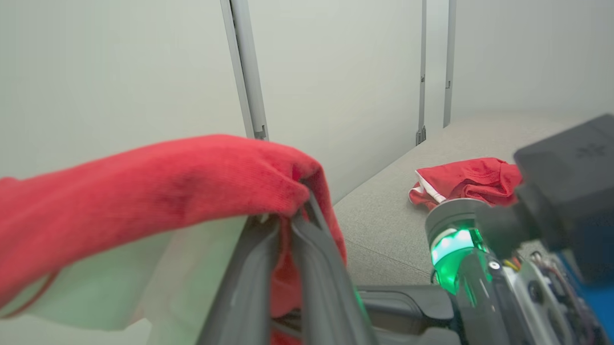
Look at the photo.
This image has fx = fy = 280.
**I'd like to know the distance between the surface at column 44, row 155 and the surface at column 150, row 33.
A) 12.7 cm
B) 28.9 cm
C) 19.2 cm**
B

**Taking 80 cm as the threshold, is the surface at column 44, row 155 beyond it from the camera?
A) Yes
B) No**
B

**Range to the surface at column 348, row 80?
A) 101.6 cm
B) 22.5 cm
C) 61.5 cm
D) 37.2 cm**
A

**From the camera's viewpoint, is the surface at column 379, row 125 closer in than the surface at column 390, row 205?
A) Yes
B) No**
B

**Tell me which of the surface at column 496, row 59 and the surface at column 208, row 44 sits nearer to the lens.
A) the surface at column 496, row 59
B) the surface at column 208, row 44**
B

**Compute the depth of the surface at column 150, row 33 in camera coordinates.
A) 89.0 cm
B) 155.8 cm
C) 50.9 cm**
C

